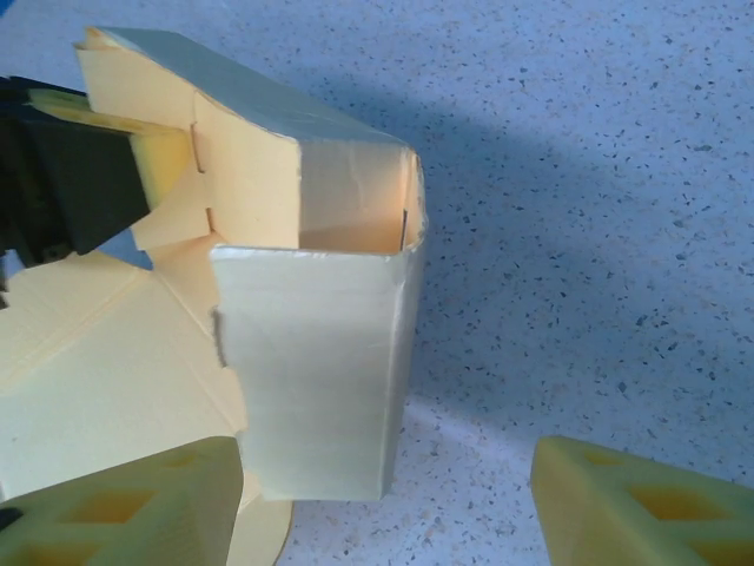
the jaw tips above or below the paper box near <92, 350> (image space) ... below
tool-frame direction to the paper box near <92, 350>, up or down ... down
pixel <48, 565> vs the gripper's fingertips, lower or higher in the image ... lower
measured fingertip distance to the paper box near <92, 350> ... 18.5 centimeters
